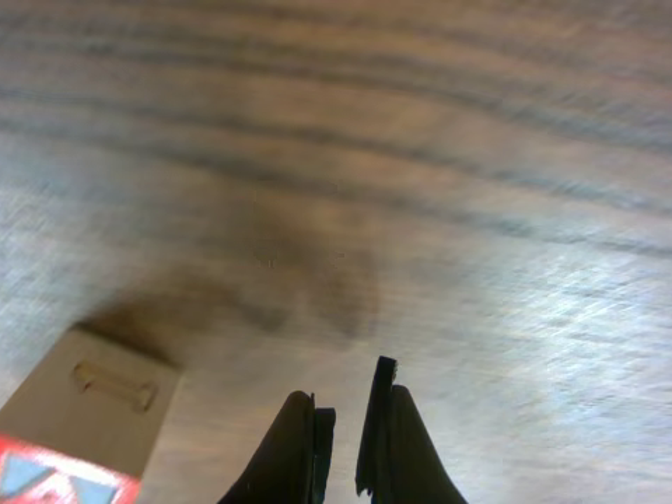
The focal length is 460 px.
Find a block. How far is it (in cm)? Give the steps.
Pixel: (69, 436)
Edge pixels: (3, 407), (147, 460)
Apparent size = sqrt((147 - 3)^2 + (460 - 407)^2) = 153 px
True size: about 3.1 cm
Depth = focal length * true size / apparent size = 460 * 3.1 / 153 = 9.3 cm
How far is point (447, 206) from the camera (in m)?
0.089
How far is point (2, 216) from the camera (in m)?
0.093
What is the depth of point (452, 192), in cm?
8.8
